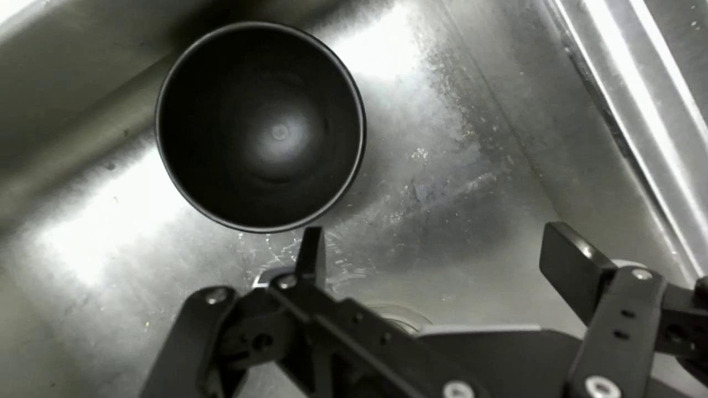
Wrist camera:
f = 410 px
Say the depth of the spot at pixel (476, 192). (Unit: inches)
11.8 in

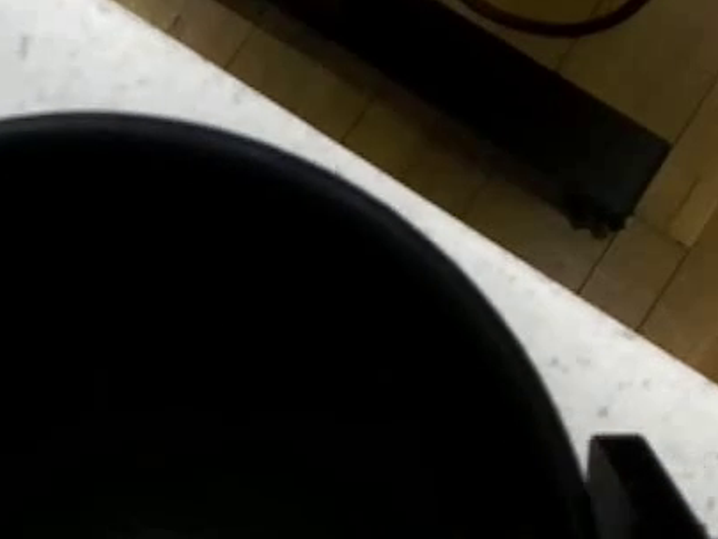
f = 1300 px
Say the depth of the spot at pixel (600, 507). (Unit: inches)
6.5 in

